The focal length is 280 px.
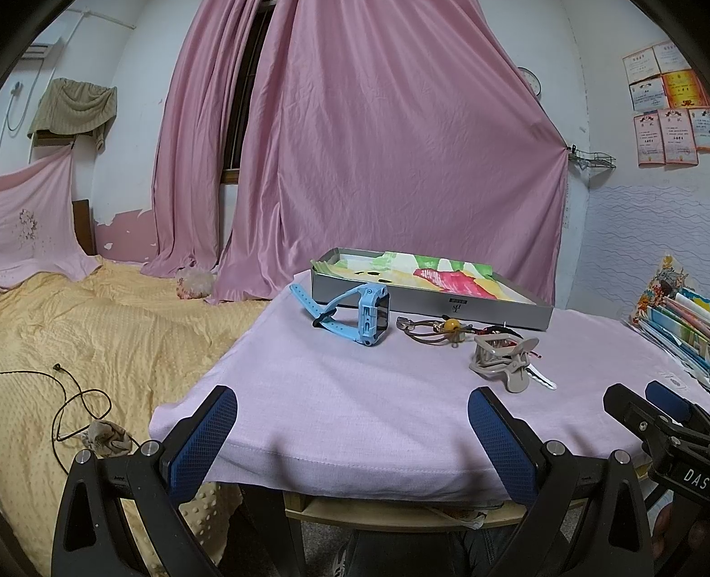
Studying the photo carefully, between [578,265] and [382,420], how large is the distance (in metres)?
1.64

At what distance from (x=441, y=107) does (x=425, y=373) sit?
1.26 meters

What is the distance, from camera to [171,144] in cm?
123.4

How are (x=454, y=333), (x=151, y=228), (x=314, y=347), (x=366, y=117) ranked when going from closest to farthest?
(x=314, y=347) < (x=454, y=333) < (x=366, y=117) < (x=151, y=228)

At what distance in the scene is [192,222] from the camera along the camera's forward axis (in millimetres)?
1360

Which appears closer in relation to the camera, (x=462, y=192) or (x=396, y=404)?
(x=396, y=404)

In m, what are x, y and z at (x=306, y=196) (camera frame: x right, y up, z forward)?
(-0.199, 0.380, 1.098)

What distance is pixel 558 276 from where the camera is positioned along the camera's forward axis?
1.24 metres

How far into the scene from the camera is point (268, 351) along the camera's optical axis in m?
0.22

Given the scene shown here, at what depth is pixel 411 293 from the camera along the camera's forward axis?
0.33 meters

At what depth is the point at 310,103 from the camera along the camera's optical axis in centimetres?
101.0

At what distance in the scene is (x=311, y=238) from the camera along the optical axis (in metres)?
1.11

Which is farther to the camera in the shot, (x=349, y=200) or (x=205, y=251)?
(x=205, y=251)

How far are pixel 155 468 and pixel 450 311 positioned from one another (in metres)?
0.33

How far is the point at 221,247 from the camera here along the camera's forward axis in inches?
55.45

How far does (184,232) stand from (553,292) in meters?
2.08

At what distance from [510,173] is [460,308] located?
1.10m

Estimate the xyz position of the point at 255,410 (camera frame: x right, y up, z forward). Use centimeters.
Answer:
(-6.3, -7.5, 15.5)

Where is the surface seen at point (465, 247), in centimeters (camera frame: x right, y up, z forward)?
(49.0, 18.8, 116.4)

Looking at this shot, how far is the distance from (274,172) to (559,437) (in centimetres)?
122.1

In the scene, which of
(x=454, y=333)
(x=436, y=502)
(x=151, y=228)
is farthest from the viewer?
(x=151, y=228)

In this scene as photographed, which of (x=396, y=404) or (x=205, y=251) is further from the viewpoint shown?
(x=205, y=251)

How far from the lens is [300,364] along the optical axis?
0.681ft
